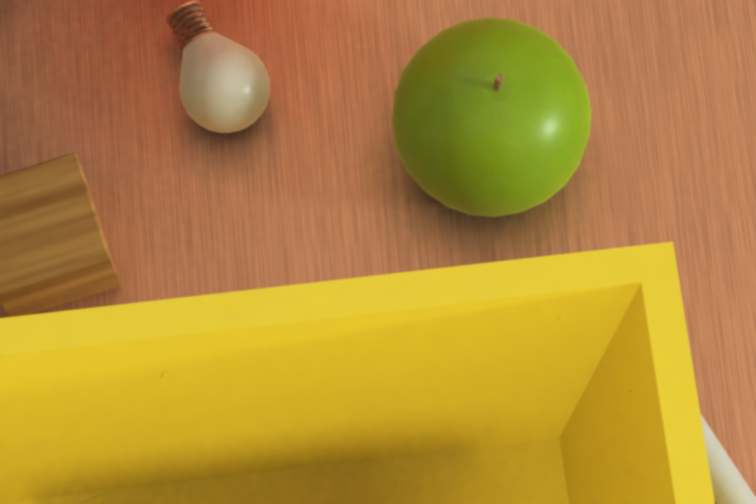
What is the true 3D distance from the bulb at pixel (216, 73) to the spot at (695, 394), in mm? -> about 273 mm
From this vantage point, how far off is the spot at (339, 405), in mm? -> about 673 mm
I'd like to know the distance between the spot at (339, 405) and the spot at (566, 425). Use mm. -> about 109 mm
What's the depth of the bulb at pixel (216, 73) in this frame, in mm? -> about 777 mm
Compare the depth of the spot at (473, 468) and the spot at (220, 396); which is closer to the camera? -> the spot at (220, 396)
